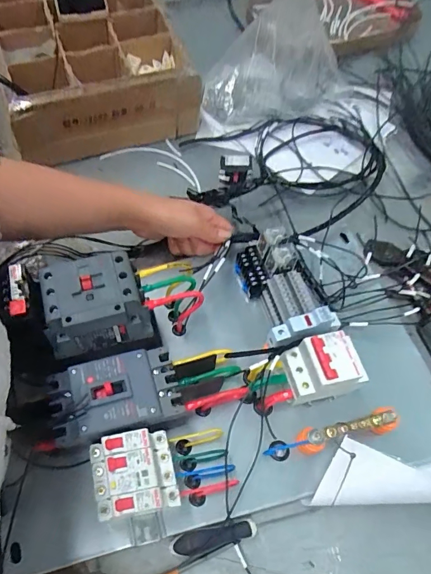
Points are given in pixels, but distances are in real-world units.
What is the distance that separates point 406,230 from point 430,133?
197mm

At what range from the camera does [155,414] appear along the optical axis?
374mm

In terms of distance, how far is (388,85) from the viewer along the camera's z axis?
773 millimetres

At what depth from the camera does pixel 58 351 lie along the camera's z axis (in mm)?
400

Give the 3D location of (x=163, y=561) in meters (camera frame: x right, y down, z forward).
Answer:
(-0.051, 0.276, 0.363)

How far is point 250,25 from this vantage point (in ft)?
2.64

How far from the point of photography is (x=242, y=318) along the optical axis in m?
0.52

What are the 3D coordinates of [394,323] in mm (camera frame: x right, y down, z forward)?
(216, 50, 516)

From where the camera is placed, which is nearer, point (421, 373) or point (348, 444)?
point (348, 444)

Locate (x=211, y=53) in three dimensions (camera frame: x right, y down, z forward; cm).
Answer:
(-1.5, -45.3, 88.9)

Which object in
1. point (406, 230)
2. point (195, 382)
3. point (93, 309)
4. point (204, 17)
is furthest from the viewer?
point (204, 17)

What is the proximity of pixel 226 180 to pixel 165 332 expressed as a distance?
0.26m

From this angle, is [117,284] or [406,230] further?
[406,230]

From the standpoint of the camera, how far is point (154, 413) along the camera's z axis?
374 mm

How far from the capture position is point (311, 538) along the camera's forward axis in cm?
39.2

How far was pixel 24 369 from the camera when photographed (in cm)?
42.3

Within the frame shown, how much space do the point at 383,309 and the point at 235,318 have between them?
0.597 feet

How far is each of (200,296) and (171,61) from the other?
41.9 centimetres

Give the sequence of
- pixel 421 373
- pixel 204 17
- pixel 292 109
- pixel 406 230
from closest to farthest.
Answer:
pixel 421 373, pixel 406 230, pixel 292 109, pixel 204 17

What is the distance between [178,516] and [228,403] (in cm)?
13.3

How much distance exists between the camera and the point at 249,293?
1.738 ft

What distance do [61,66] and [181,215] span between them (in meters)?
0.31

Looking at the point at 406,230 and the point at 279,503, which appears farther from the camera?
the point at 406,230
